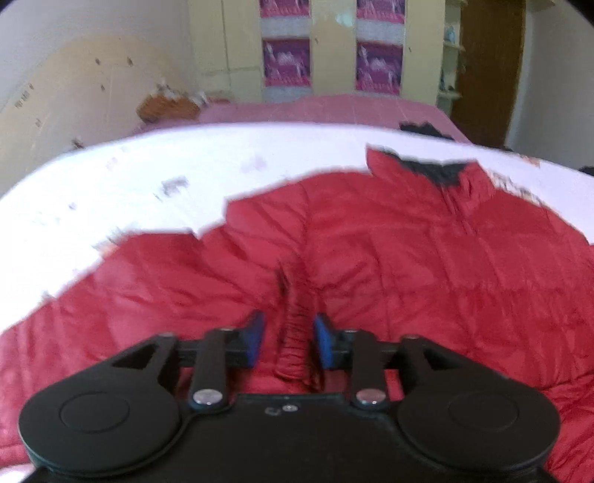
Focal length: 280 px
Does the red jacket at x=371, y=260 appear deeper in the image than the pink bed cover at x=334, y=108?
(a) No
(b) Yes
=> a
how far away is the point at x=198, y=167 from the camera in this shot
(a) 0.35m
(b) 3.08m
(c) 0.73m
(d) 1.50m
=> a
I'd like to know which is nearer the camera: the white sheet at x=148, y=174 or the point at x=214, y=381.
(a) the point at x=214, y=381
(b) the white sheet at x=148, y=174
=> a
